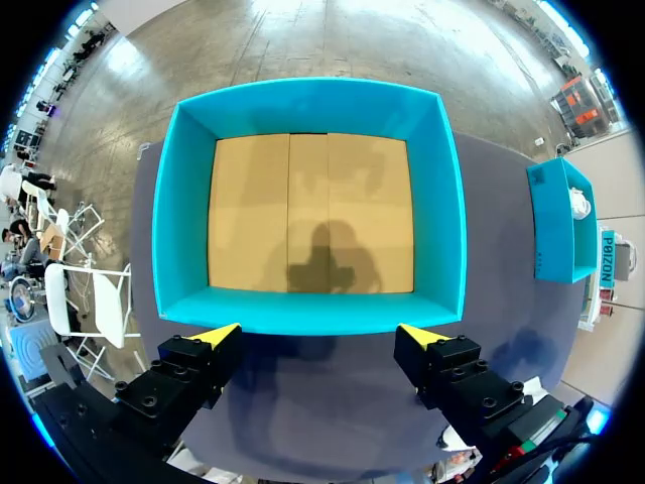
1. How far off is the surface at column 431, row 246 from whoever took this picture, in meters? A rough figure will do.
About 0.28 m.
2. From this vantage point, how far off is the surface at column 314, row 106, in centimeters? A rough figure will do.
26 cm, roughly.
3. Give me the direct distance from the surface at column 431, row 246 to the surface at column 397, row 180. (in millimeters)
About 131 mm apart.
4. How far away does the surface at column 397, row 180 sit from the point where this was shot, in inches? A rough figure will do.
13 in from the camera.
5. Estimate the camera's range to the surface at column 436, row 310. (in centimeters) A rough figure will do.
Looks like 23 cm.
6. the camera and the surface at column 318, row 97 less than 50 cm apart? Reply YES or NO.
YES.
